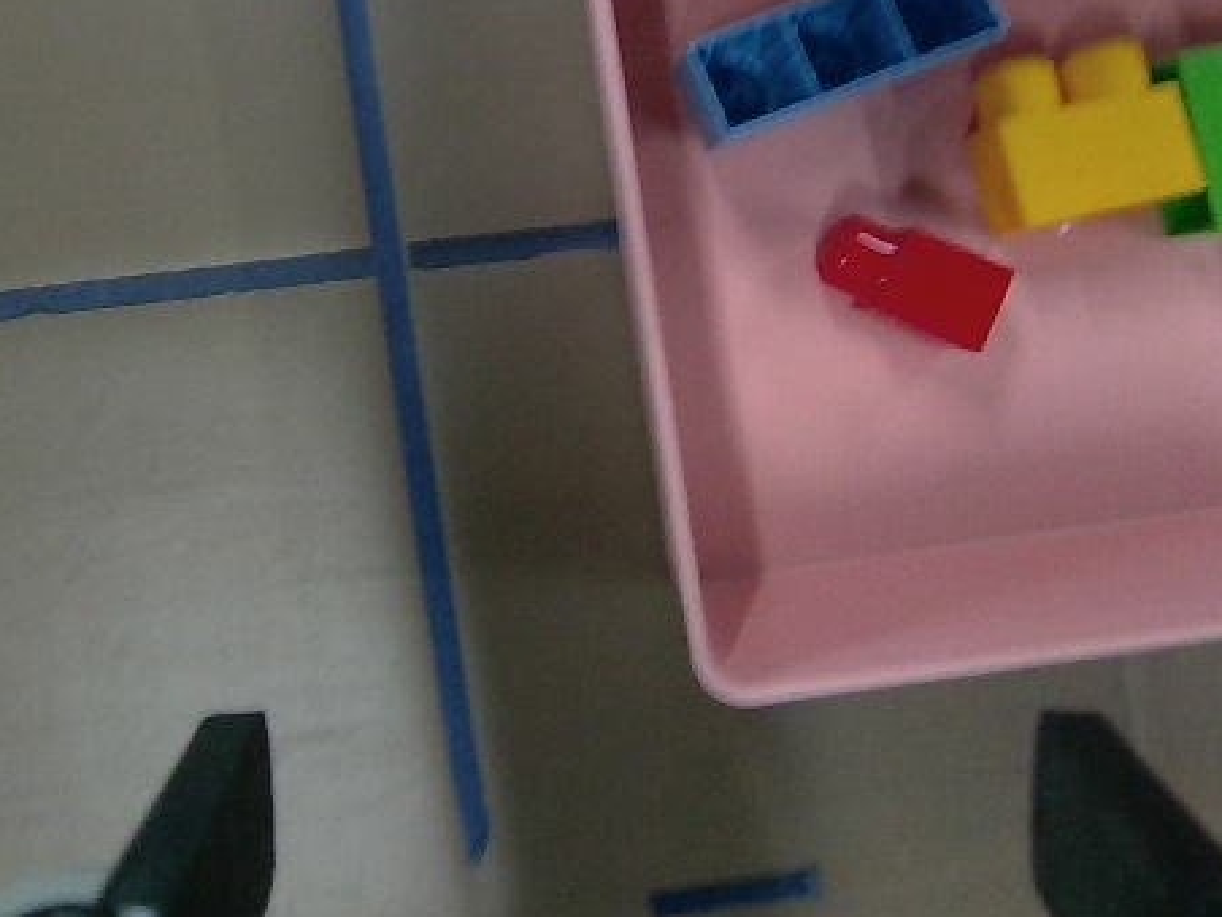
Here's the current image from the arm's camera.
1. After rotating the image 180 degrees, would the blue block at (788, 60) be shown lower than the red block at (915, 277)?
Yes
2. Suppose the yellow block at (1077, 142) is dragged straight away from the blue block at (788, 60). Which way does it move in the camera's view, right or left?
Right
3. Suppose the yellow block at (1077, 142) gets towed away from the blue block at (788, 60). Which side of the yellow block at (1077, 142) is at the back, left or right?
Left
